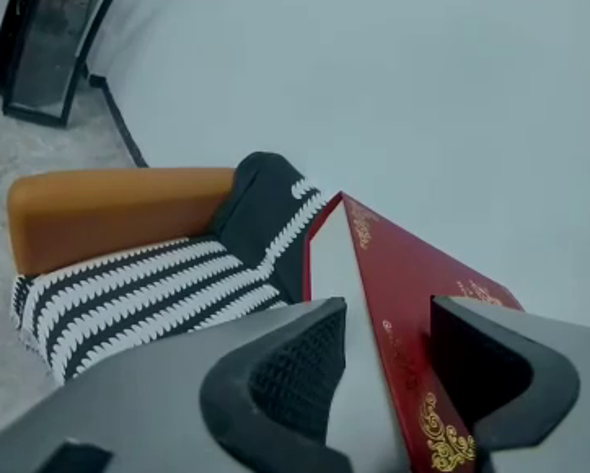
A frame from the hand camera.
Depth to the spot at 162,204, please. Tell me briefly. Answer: About 61.7 cm from the camera.
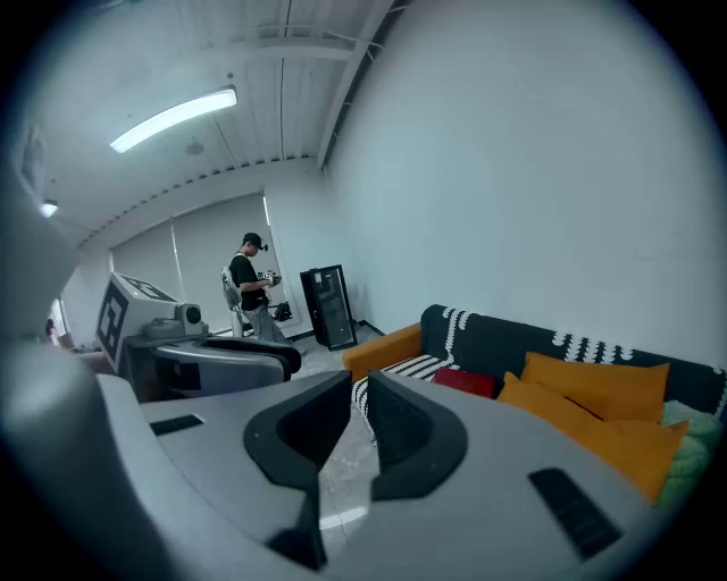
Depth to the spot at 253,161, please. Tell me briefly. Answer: About 208.0 cm from the camera.
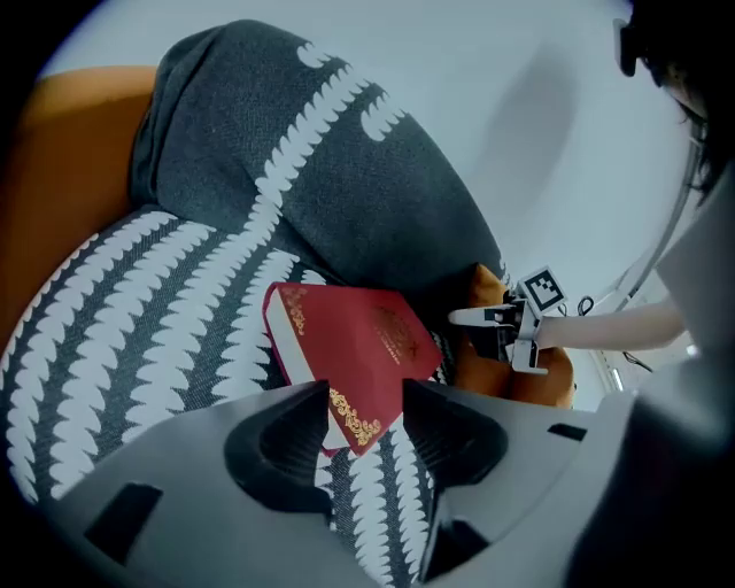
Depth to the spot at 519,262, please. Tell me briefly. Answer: About 51.9 cm from the camera.
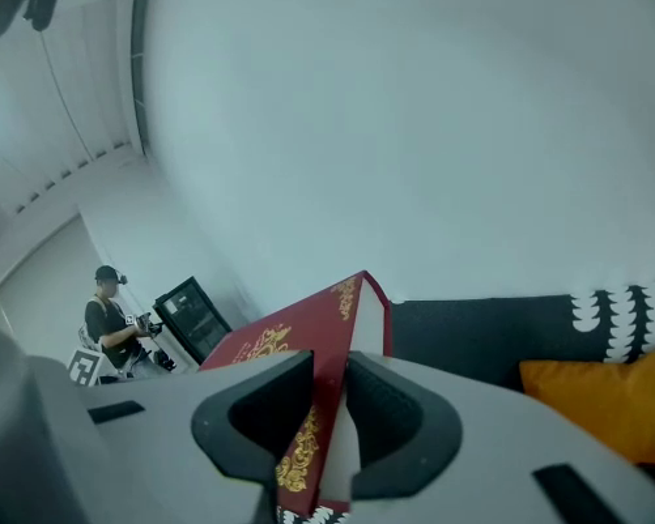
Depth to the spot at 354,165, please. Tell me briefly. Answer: About 38.1 cm from the camera.
